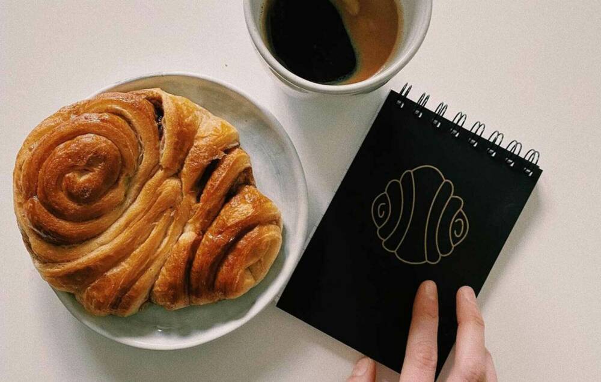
Question: How far does the pastry at (143, 204) sit from the white ceramic plate at (270, 183)? Use metres.
Answer: approx. 0.086 m

Question: Before the grasp: does the pastry fit within a 0.07 m grip aperture? Return a boolean.
Answer: false

Question: I need the length of the black notepad. Use metres.
Answer: approx. 0.165 m

Question: Estimate the actual length of the metal spiral coil at (474, 132). Use metres.
Answer: approx. 0.099 m

